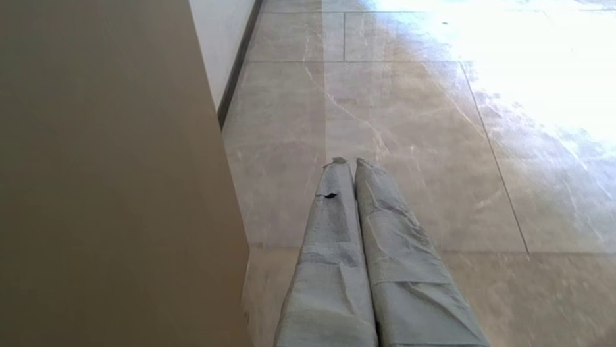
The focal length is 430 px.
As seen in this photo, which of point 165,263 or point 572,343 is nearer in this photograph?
point 165,263

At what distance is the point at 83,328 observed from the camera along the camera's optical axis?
0.810 ft

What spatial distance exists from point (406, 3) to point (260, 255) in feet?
4.515

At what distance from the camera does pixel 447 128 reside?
120.8cm

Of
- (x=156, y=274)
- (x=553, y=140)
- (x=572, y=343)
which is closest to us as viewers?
(x=156, y=274)

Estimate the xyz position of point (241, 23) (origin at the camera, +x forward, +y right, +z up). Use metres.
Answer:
(1.525, -0.231, 0.519)

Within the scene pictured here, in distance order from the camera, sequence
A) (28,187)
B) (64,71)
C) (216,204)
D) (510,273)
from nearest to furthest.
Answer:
(28,187) < (64,71) < (216,204) < (510,273)

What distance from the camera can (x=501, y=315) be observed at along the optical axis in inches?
31.05

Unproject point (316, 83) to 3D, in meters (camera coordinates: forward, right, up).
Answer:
(1.404, 0.028, 0.289)

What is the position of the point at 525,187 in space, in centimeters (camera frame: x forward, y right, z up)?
(102.6, 52.6, -3.5)

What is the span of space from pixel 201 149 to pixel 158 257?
0.203 meters

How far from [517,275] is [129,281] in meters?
0.783

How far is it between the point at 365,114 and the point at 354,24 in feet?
1.971

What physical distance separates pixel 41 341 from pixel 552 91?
4.775 feet

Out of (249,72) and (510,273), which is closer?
(510,273)

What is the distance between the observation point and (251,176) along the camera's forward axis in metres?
1.099

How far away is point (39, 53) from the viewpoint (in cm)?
22.1

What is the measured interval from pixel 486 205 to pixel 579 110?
0.523 meters

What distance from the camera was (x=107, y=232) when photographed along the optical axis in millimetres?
279

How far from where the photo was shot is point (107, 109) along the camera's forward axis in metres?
0.285

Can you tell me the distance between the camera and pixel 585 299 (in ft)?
2.629

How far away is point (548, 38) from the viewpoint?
1.564 m

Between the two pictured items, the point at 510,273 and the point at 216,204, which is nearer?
the point at 216,204
